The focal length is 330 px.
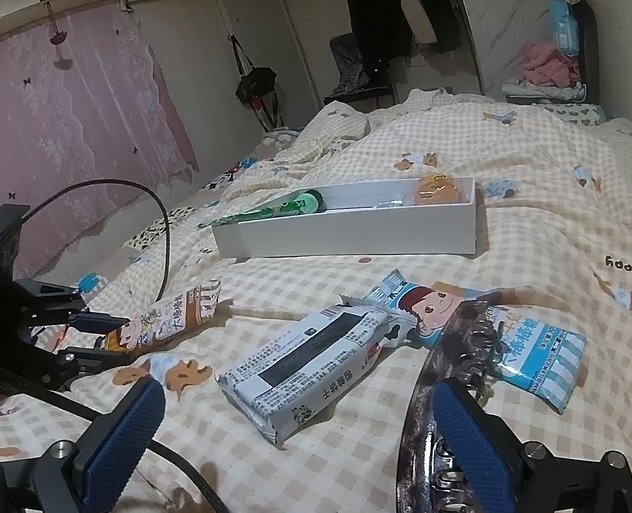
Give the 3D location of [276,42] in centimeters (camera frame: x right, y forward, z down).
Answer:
(-29.8, 229.0, -177.2)

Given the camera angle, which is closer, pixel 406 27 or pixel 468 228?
pixel 468 228

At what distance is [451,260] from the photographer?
0.237 m

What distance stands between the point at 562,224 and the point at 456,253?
0.143m

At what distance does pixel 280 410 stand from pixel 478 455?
76 mm

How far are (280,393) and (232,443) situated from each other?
2.9 centimetres

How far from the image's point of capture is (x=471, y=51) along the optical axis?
1868 millimetres

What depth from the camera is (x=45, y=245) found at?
44.44 inches

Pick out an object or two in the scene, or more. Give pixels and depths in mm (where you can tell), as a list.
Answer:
- long white tray [347, 234]: 279 mm
- blue-and-white candy packet [509, 337]: 128 mm
- bed [535, 196]: 312 mm
- white-and-black wrapped pack [310, 364]: 143 mm
- orange wrapped snack [440, 188]: 340 mm
- green tube-like packet [279, 208]

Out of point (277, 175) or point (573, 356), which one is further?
point (277, 175)

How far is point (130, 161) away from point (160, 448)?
1733 mm

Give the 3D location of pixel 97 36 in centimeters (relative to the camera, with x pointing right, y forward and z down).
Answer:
(-110.4, 114.9, -119.3)

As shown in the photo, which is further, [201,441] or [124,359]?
[124,359]

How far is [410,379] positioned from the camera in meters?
0.135

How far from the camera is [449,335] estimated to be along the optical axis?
13.6cm

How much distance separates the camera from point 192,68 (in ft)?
5.632

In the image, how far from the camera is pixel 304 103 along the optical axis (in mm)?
2656

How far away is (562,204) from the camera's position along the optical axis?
28.1cm
